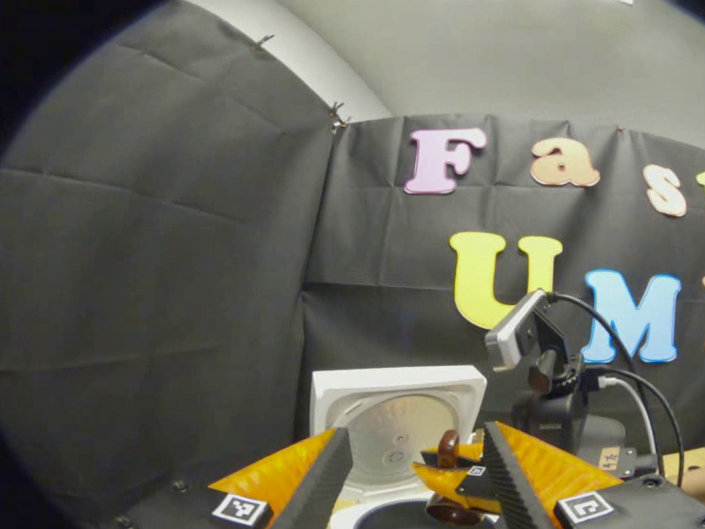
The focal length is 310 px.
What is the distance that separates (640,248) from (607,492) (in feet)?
3.499

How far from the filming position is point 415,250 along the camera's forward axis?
3.268 ft

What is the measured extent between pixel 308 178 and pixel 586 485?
120.8cm

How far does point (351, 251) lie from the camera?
1.067 m

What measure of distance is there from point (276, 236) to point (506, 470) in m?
0.978

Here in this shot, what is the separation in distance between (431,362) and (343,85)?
222.8cm

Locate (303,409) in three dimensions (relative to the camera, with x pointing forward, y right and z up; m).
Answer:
(0.958, -0.198, -0.570)

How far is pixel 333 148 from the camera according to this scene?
1.277 meters

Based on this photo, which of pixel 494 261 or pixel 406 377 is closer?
pixel 406 377

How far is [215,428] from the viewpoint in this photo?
0.665 m

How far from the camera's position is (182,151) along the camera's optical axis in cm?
67.9

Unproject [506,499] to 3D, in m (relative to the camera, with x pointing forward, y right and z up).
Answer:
(0.068, 0.052, -0.099)

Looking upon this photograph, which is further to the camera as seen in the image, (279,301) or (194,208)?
(279,301)

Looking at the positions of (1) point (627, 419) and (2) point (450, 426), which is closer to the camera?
(2) point (450, 426)

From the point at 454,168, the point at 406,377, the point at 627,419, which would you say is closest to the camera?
the point at 406,377

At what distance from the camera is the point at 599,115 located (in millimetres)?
1589

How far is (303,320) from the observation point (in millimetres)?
1056

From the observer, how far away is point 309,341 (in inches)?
40.10

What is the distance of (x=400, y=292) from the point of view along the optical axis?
969 millimetres

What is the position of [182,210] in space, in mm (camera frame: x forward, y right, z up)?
(697, -452, 169)

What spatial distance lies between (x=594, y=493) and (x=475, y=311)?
875 mm

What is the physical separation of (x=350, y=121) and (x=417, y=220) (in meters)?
0.791

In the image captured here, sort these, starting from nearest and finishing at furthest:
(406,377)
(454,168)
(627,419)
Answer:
1. (406,377)
2. (627,419)
3. (454,168)
